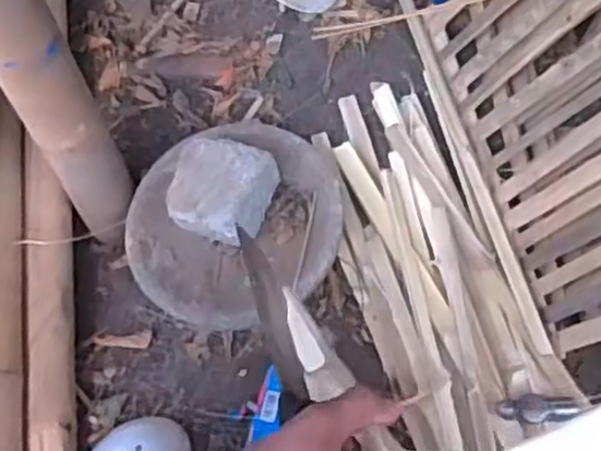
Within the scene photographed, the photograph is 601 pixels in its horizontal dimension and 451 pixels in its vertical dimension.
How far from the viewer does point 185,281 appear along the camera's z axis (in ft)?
2.906

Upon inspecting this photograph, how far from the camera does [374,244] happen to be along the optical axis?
0.918m

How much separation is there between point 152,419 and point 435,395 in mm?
295

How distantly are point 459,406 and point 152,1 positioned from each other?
704mm

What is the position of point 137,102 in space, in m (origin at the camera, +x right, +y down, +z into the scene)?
(-0.219, -0.167, 1.036)

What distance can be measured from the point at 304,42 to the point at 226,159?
28.1 centimetres

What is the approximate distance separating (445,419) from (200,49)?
58.5cm

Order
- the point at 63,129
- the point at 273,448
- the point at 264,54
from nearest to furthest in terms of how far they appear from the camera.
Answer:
the point at 273,448 < the point at 63,129 < the point at 264,54

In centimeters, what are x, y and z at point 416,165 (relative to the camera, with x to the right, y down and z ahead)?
(13.7, -7.2, 90.1)

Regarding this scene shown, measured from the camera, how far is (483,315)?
0.844 m

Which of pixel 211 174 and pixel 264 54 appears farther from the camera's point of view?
pixel 264 54

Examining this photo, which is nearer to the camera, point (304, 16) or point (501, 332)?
point (501, 332)

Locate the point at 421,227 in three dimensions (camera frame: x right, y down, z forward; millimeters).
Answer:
(142, 2, 898)

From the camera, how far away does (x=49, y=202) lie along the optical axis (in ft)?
3.045

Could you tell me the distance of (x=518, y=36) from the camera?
0.872 metres

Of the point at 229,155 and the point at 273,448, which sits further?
the point at 229,155

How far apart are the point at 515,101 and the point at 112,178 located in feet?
1.550

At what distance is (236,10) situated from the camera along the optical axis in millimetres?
1084

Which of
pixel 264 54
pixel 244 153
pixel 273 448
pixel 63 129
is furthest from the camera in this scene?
pixel 264 54

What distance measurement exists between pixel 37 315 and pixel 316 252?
31.1 centimetres

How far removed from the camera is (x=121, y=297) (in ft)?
3.101

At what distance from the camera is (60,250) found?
909 mm

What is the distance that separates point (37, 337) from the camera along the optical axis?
0.859 m
